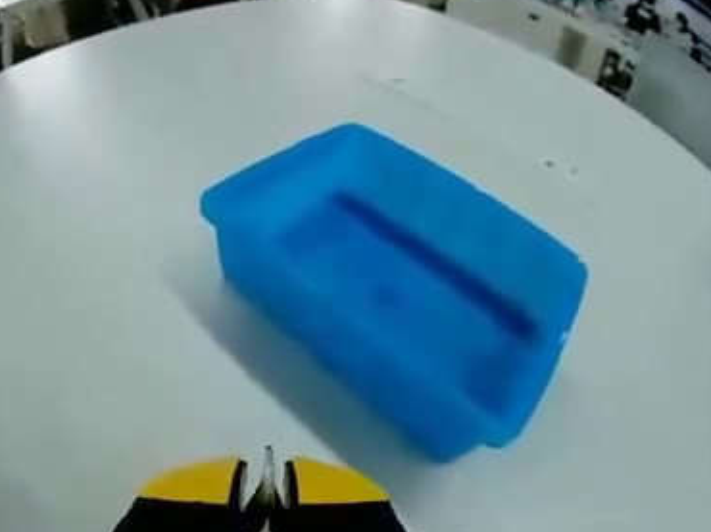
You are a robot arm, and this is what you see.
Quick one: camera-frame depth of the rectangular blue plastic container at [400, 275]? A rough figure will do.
Roughly 24cm from the viewpoint.
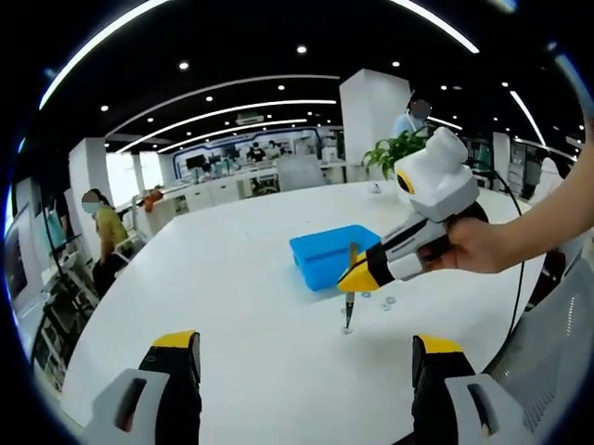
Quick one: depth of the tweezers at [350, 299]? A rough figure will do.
Roughly 23cm from the viewpoint.
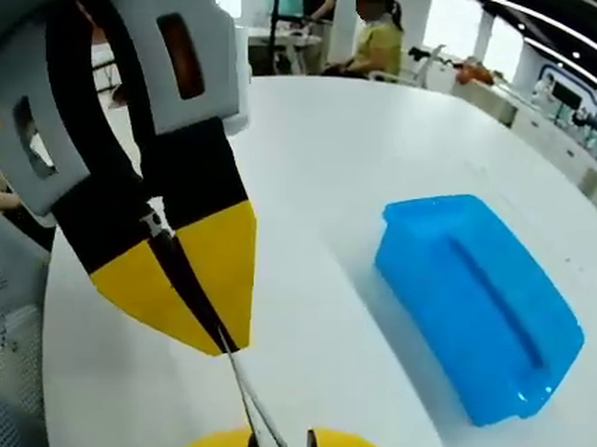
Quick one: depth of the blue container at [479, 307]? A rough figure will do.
Roughly 21cm from the viewpoint.
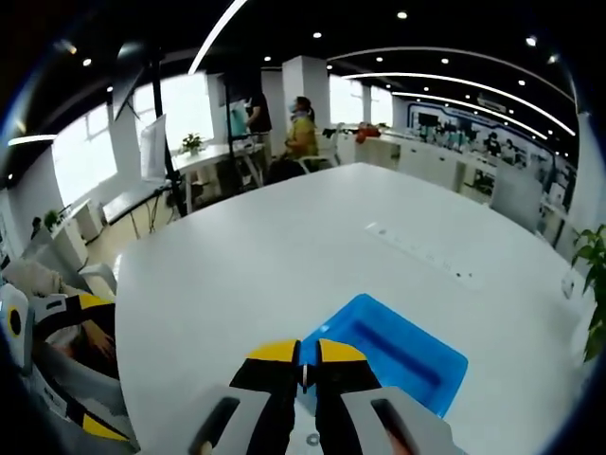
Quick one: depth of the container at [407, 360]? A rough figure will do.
Roughly 20cm from the viewpoint.
